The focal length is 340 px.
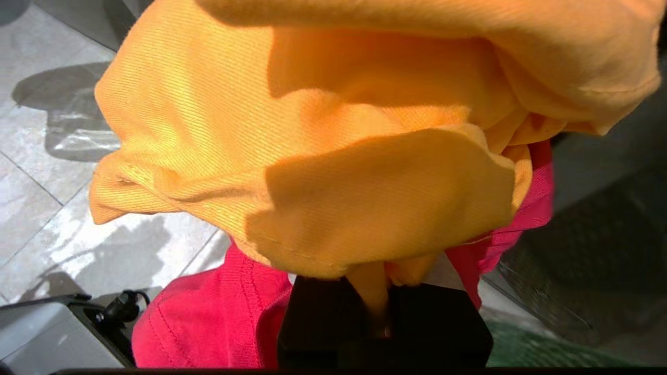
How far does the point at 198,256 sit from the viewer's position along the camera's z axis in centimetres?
69.5

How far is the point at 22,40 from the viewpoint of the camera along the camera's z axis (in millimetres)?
937

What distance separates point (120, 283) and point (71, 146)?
0.380m

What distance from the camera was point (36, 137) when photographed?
2.693 ft

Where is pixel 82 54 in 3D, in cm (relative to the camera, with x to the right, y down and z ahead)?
(-69.8, -36.2, 91.2)

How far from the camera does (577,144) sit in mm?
262

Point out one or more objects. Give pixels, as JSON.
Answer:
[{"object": "yellow-orange cloth", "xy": [333, 156]}]

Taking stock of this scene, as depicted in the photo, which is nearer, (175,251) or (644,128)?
(644,128)

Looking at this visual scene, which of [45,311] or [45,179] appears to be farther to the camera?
[45,179]

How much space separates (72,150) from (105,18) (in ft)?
1.052

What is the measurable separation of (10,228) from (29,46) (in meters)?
0.539

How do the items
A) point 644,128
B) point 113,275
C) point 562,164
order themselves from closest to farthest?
point 644,128 < point 562,164 < point 113,275

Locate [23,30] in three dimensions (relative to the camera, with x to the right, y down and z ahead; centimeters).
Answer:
(-89.5, -44.6, 95.0)

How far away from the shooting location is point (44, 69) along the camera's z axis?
897mm

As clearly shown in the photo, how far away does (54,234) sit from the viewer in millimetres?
726

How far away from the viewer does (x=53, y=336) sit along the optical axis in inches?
16.35

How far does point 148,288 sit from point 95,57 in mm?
667

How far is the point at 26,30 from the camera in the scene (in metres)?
0.949
